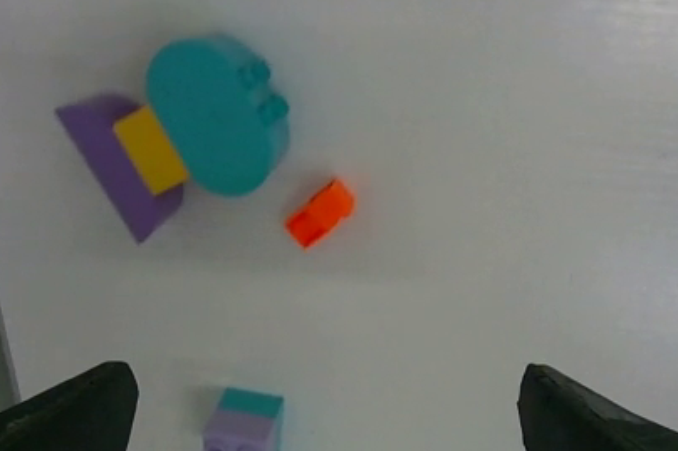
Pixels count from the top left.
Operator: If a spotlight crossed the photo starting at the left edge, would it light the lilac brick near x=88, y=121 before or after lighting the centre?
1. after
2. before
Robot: 2. before
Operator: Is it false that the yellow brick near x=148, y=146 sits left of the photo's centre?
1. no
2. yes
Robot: 1. no
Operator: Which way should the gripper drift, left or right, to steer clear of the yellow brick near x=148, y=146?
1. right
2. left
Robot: 1. right
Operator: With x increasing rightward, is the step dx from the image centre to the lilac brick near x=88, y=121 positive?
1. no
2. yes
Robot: 1. no
